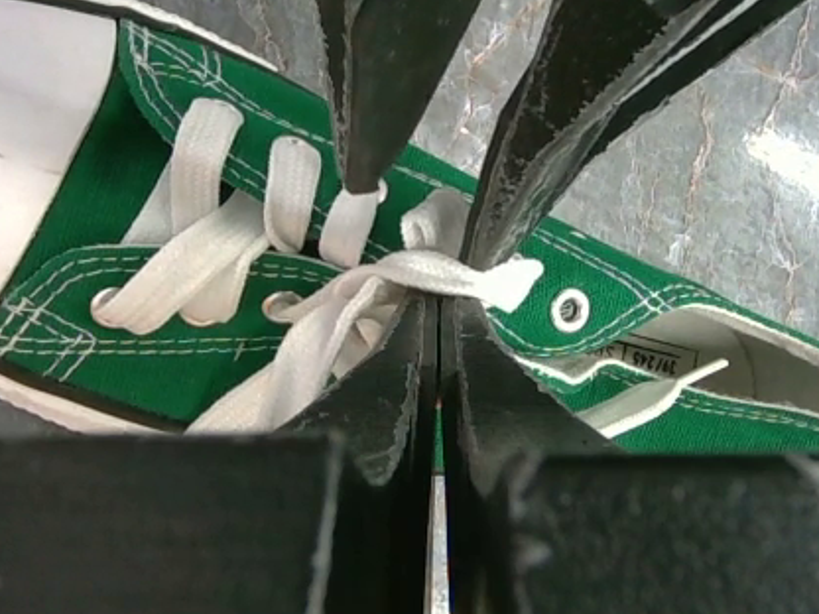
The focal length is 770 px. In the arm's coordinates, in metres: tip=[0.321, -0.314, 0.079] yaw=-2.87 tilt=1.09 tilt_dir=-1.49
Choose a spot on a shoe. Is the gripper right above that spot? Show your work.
Shoe: pixel (69, 191)
Where the gripper would land: (358, 313)
Offset right in the image ≈ -0.070 m
Offset up in the image ≈ 0.022 m
Image right, in the arm's axes = (cos(yaw), sin(yaw)) = (cos(-2.87), sin(-2.87)) = (-0.963, -0.268)
Image up, in the arm's axes = (-sin(yaw), cos(yaw)) = (0.268, -0.963)
Move = offset right × image right + offset up × image up = -0.070 × (-0.963, -0.268) + 0.022 × (0.268, -0.963) = (0.073, -0.002) m
New position = tip + move = (0.321, -0.314) + (0.073, -0.002) = (0.394, -0.316) m
Distance to move = √(0.073² + (-0.002)²) = 0.073 m
Lined up (within 0.02 m)? 0.073 ≥ 0.02, so no
